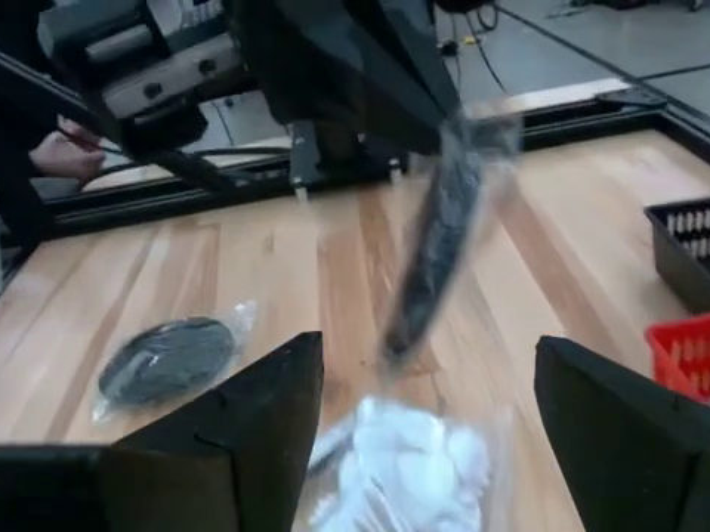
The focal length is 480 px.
**Question:** how far away is the surface at (496, 299) from the surface at (440, 395)
In cm, please. Roughly is fine.
**Answer:** 10 centimetres

**Question:** how far away is the surface at (135, 389) from the surface at (549, 308)
In cm, please. Roughly is fine.
**Answer:** 30 centimetres

**Question:** how far away is the surface at (117, 186) from the surface at (422, 359)
In cm, please. Roughly is fine.
**Answer:** 47 centimetres

**Question:** Quick one: the surface at (549, 308) nearer the lens than the surface at (117, 186)? Answer yes or no.
**Answer:** yes

**Question:** Find the depth of the surface at (496, 299). In cm, please. Roughly is fine.
**Answer:** 36 centimetres

**Question:** From the camera, how far is the surface at (135, 389) (cm)? Roughly is fine.
**Answer:** 34 centimetres

